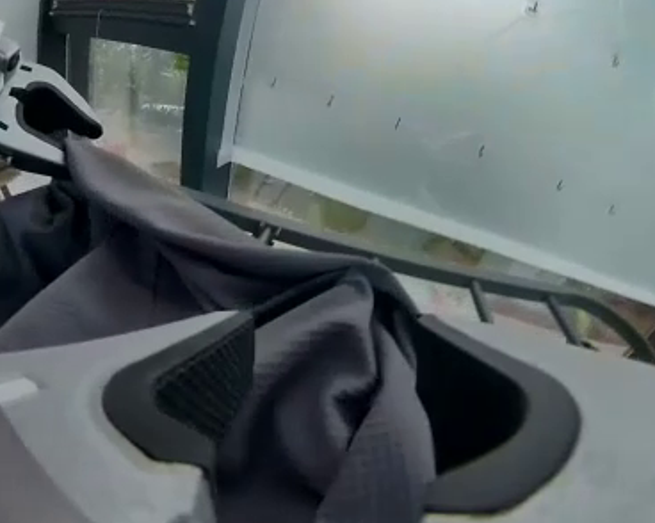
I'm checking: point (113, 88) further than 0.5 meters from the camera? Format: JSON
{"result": true}
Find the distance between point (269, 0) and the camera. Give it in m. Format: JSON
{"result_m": 0.402}
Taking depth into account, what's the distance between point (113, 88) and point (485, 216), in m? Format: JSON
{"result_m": 1.394}
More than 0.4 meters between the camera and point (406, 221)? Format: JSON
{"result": true}
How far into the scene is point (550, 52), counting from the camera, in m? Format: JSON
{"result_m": 0.324}
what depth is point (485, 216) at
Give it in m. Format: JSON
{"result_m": 0.575}
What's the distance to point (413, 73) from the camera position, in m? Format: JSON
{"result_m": 0.433}
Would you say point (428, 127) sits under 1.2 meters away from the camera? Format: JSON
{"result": true}
